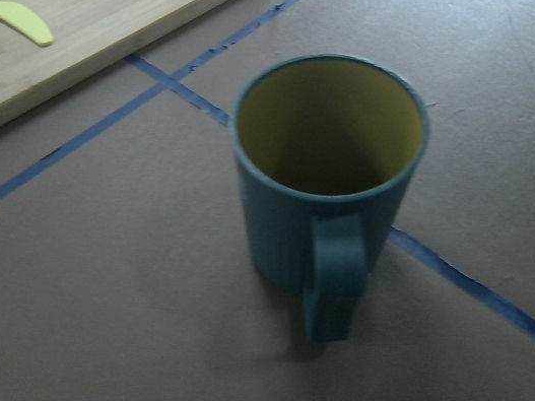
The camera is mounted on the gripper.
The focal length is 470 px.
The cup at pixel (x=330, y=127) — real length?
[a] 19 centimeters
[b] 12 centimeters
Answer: b
